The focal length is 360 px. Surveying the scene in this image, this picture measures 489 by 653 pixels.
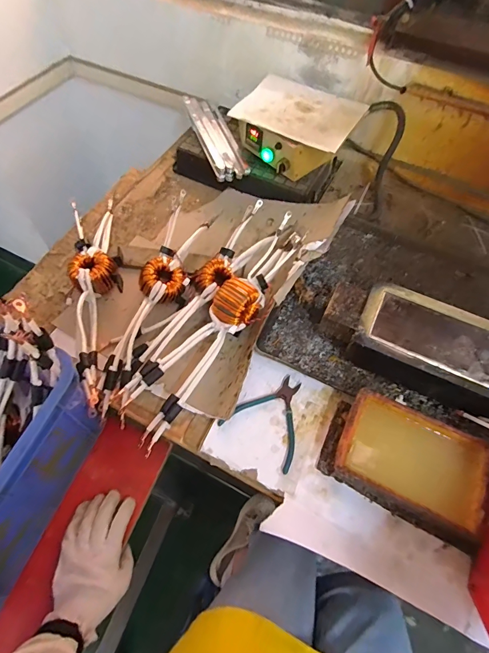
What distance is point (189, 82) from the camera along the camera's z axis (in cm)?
101.9

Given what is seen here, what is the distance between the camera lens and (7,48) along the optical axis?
50.76 inches

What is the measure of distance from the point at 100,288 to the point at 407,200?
749 millimetres

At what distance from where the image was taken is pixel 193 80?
3.305 ft

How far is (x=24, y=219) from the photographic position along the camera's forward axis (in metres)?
1.430

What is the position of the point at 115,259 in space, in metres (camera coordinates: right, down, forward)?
(-0.264, -0.137, 0.746)

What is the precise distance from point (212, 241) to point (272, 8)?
57.0 centimetres

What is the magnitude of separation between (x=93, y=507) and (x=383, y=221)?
0.829 meters

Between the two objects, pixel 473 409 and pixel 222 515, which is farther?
pixel 222 515

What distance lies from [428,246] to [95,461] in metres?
0.798

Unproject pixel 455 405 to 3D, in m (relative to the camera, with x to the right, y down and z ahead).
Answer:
(0.329, 0.123, 0.570)

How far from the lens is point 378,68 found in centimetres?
79.2

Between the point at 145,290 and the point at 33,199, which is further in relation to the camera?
the point at 33,199

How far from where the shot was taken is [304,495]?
0.536m

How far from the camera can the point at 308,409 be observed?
1.986ft

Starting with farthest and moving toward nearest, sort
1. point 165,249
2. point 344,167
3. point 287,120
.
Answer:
point 344,167
point 287,120
point 165,249

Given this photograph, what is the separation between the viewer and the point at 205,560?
104.2 centimetres

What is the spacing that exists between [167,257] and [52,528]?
49.5cm

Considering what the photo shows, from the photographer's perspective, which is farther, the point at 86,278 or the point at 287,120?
the point at 287,120

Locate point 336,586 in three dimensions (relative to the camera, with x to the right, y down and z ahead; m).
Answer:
(0.151, 0.427, 0.600)

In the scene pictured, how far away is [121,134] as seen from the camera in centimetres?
130.9

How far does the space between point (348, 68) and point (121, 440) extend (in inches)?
36.27

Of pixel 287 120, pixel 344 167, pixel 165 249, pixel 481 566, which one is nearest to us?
pixel 481 566
